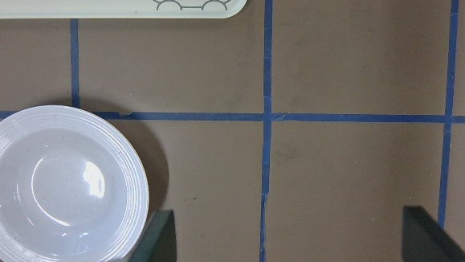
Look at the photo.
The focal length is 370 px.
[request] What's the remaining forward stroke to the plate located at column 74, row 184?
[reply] 31.0cm along the approach axis.
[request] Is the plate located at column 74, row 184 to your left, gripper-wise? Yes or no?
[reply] Yes.
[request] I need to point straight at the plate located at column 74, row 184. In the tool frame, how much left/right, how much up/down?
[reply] You'd move 25.1cm to the left and 10.9cm down.
